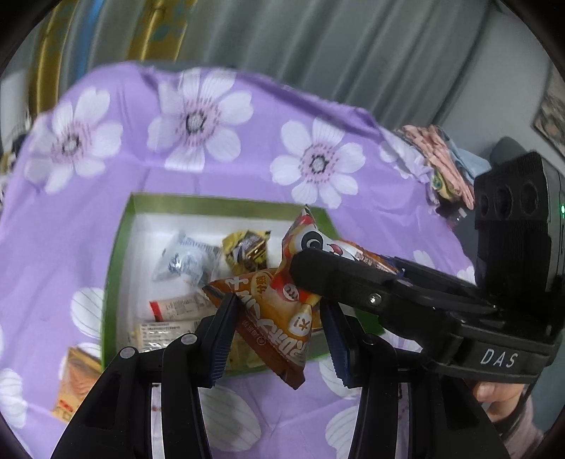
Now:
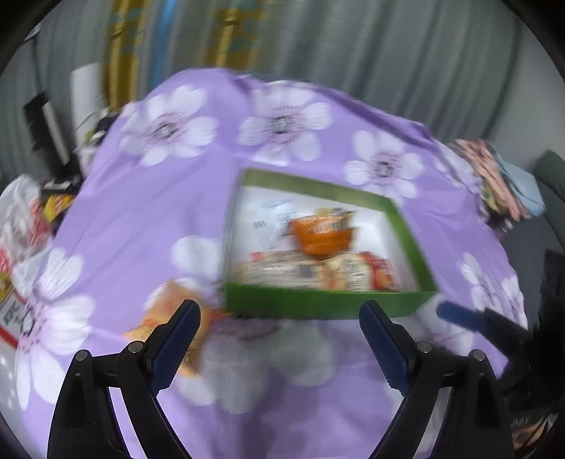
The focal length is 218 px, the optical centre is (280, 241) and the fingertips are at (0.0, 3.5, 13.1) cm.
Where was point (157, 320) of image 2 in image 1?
[68, 403]
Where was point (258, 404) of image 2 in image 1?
out of view
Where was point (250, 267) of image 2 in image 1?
[145, 330]
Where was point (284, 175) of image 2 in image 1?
[182, 197]
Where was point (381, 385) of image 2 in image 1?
[321, 438]
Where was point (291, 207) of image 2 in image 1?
[198, 232]
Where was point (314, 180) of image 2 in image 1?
[222, 199]
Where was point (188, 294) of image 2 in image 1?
[89, 365]
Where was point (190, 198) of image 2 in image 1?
[88, 233]
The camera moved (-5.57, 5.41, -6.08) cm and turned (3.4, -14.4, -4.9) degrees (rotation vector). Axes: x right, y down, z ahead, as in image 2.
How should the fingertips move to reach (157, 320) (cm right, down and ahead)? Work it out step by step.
In image 1: (68, 403)
Lens distortion: too large to triangulate
Depth by eye ~ 17.4 cm
Right of the camera ~ -11.8 cm
Down from the camera ~ 7.5 cm
From the fingertips = (right, down, depth) - fingertips = (-11.8, 7.5, 17.4) - (0.0, 3.5, 13.1) = (-11.8, 4.0, 4.3) cm
Between the fingers? no
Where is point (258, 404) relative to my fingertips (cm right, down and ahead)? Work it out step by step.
In image 1: out of view, so can't triangulate
Depth by eye ~ 16.6 cm
Right of the camera ~ -2.1 cm
Down from the camera ~ 15.7 cm
From the fingertips = (right, down, depth) - fingertips = (-2.1, 15.7, 16.6) - (0.0, 3.5, 13.1) = (-2.1, 12.2, 3.5) cm
Between the fingers? no
